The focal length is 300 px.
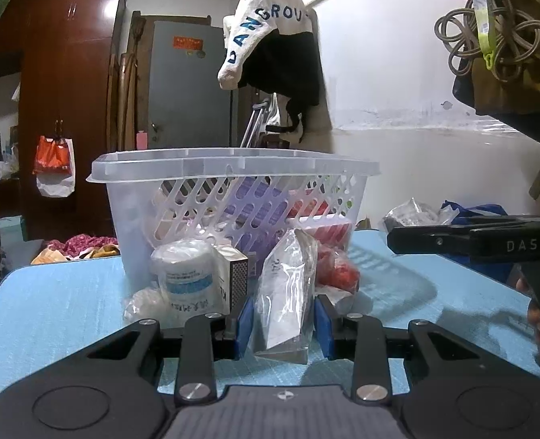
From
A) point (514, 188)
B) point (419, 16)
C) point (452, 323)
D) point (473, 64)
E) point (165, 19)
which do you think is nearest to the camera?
point (452, 323)

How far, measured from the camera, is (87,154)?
6.242 feet

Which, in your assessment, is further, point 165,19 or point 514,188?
point 165,19

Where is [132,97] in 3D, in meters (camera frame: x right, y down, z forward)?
(-1.209, -1.073, 2.271)

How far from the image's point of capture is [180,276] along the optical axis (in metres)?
0.19

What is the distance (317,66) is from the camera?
1.28 meters

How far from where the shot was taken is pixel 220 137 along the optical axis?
8.659ft

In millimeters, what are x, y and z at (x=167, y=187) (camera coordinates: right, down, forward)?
(-78, -25, 217)

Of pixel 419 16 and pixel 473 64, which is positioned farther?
pixel 419 16

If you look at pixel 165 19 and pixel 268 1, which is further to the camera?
pixel 165 19

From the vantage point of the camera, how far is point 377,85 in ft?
3.22

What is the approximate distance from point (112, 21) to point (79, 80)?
1.725 ft

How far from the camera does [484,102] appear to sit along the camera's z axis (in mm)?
440

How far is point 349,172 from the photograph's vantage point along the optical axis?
27.8cm

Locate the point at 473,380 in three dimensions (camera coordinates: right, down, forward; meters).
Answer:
(0.049, 0.039, 0.052)

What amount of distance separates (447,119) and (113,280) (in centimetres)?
89.2

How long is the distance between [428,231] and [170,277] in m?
0.17

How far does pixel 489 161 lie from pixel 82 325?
876mm

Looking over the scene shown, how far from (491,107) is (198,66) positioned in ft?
8.14

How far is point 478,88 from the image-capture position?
0.44m

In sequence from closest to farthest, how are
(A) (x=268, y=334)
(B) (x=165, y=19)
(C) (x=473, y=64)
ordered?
(A) (x=268, y=334) → (C) (x=473, y=64) → (B) (x=165, y=19)

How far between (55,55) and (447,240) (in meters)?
2.57

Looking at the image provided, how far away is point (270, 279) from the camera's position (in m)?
0.16
